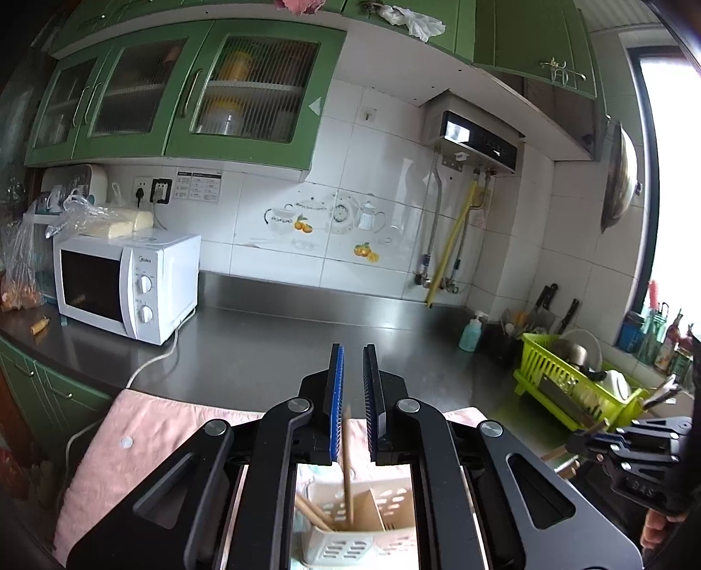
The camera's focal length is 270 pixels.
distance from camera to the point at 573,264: 32 in
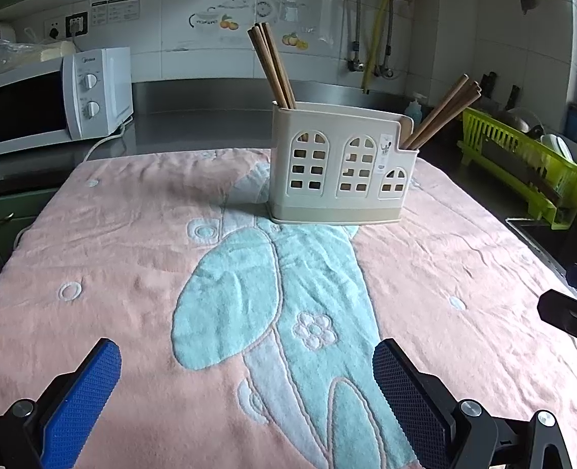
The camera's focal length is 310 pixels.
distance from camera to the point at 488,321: 11 in
